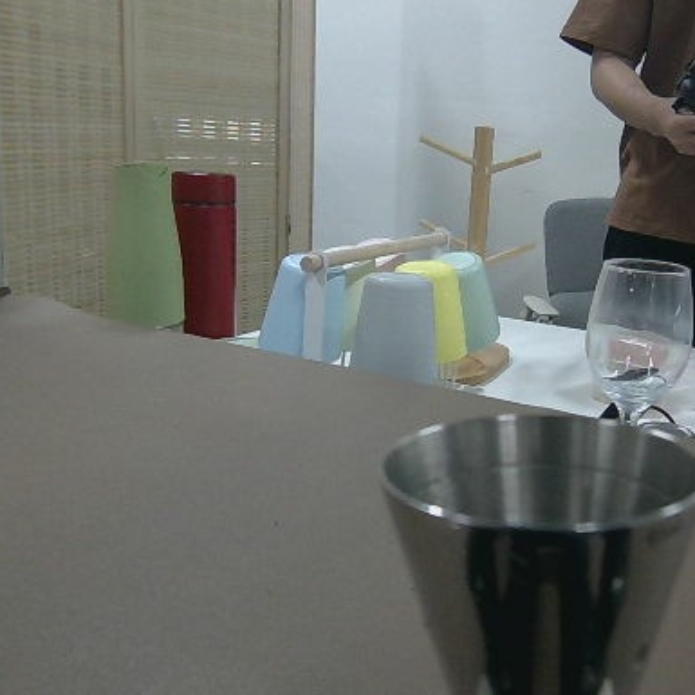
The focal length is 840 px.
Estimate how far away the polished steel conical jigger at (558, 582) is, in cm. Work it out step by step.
Real size ≈ 3.4 cm
Opposite edges: (416, 582), (672, 582)
Apparent size = 672 - 416 = 256 px
Depth = focal length * real size / apparent size = 840 * 3.4 / 256 = 11.2 cm
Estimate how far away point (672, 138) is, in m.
1.250
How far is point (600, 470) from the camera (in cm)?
13.5
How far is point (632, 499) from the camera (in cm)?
13.2
